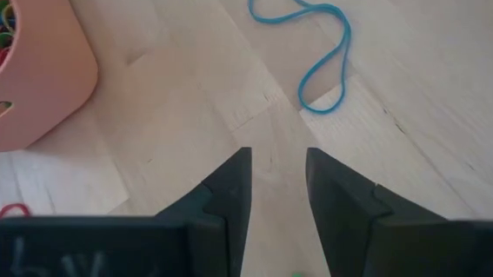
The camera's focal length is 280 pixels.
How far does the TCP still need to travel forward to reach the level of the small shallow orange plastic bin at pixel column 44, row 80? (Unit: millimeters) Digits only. 91
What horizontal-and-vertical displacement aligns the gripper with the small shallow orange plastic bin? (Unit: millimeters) left 151, up 14
